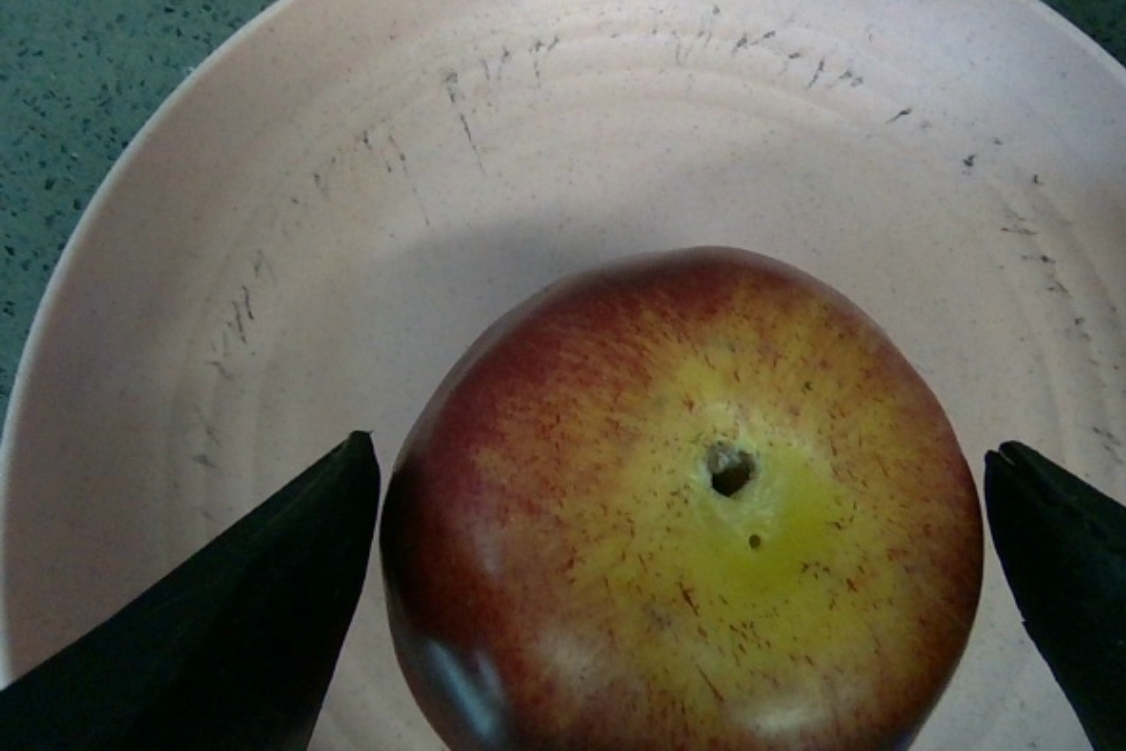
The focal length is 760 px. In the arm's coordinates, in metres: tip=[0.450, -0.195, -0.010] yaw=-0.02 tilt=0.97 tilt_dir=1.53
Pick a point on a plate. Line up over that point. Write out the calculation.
Plate: at (547, 84)
Where the gripper would land: (674, 464)
Gap right in the picture ≈ -0.022 m
Gap up in the picture ≈ 0.097 m
Picture right, in the arm's axes = (cos(yaw), sin(yaw)) = (cos(-0.02), sin(-0.02)) = (1.000, -0.020)
Picture up, in the arm's axes = (-sin(yaw), cos(yaw)) = (0.020, 1.000)
Move = gap right × picture right + gap up × picture up = -0.022 × (1.000, -0.020) + 0.097 × (0.020, 1.000) = (-0.020, 0.097) m
Goal = tip + move = (0.450, -0.195) + (-0.020, 0.097) = (0.430, -0.098) m
Distance to move = √((-0.020)² + 0.097²) = 0.099 m
Lined up to begin with (within 0.02 m)? 0.099 ≥ 0.02, so no
